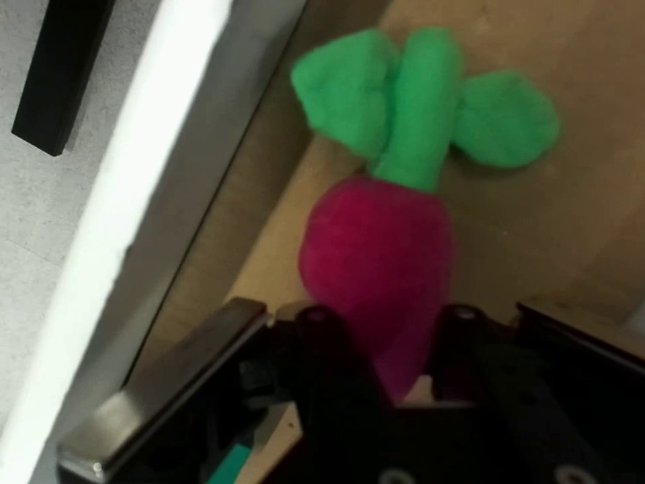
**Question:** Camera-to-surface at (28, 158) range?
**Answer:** 0.703 m or so.

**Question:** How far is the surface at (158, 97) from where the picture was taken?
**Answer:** It's about 0.089 m away.

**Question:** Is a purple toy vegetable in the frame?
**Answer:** yes

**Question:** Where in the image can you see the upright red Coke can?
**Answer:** There isn't an upright red Coke can in this view.

